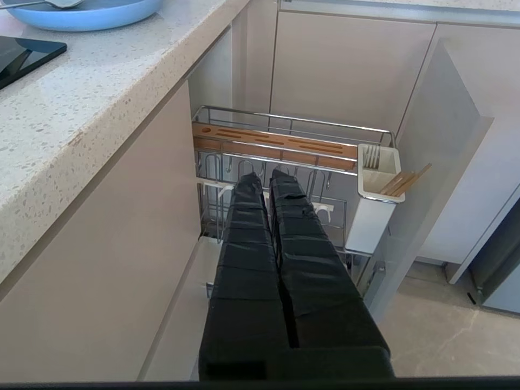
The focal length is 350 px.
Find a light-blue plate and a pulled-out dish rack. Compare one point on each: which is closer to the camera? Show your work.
Light-blue plate: pixel (115, 17), depth ≈ 38.9 cm
Pulled-out dish rack: pixel (247, 141), depth ≈ 72.1 cm
Compare the depths: 38.9 < 72.1
Closer to the camera: light-blue plate
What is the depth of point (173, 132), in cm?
46.5
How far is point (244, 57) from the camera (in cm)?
79.6
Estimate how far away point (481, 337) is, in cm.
97.8
